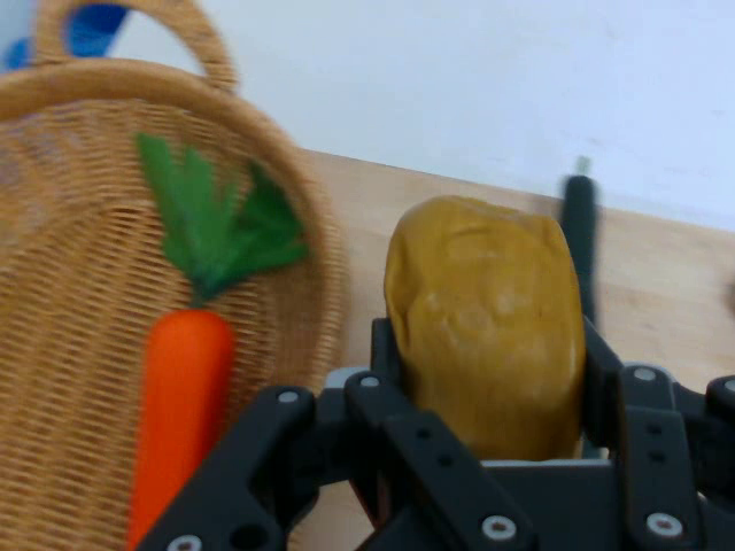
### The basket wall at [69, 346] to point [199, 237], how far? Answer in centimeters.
9.1 cm

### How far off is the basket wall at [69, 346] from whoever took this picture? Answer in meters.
0.373 m

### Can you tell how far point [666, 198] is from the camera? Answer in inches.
15.8 in

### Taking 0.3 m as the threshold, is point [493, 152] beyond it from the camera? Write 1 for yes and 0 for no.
1

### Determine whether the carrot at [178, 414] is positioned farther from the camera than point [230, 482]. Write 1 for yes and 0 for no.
1

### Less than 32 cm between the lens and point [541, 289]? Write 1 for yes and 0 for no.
1

